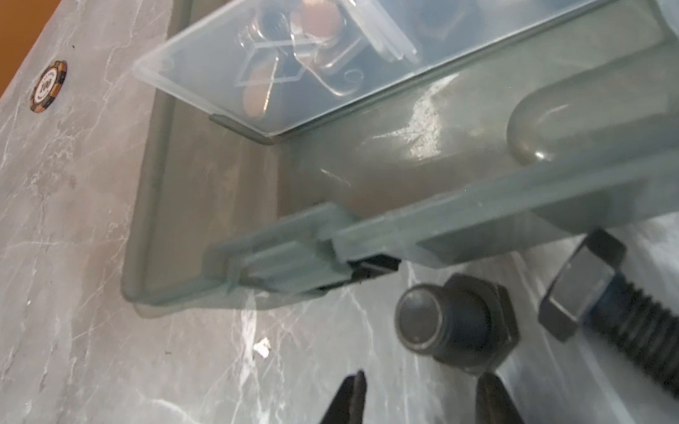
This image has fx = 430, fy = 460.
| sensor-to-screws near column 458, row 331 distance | 0.091 m |
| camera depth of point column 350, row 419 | 0.085 m |
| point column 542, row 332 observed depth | 0.105 m |
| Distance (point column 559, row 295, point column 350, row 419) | 0.046 m |
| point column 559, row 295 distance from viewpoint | 0.084 m |
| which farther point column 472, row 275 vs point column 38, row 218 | point column 38, row 218 |
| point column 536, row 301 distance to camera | 0.107 m |
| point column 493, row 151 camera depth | 0.122 m |
